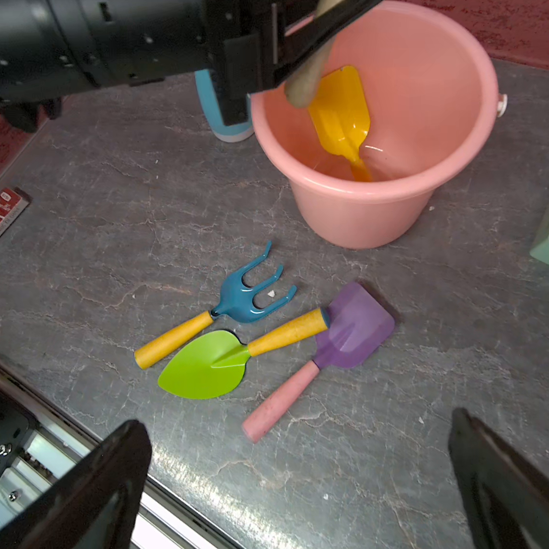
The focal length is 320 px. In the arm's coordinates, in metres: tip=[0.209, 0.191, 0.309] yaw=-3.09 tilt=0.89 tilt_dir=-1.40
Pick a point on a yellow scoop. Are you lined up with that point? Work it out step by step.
Yellow scoop: at (338, 110)
Spot straight below the gripper: (335, 418)
Offset right in the image ≈ 0.021 m
Offset up in the image ≈ 0.319 m
Image right, in the arm's axes = (cos(yaw), sin(yaw)) = (cos(-3.09), sin(-3.09)) = (-0.999, -0.052)
Image up, in the arm's axes = (-sin(yaw), cos(yaw)) = (0.052, -0.999)
Move = offset right × image right + offset up × image up = 0.021 × (-0.999, -0.052) + 0.319 × (0.052, -0.999) = (-0.004, -0.320) m
Target = tip + move = (0.209, 0.191) + (-0.004, -0.320) = (0.205, -0.129) m
Length of the move = √((-0.004)² + (-0.320)²) = 0.320 m
Lined up (within 0.02 m)? 0.320 ≥ 0.02, so no
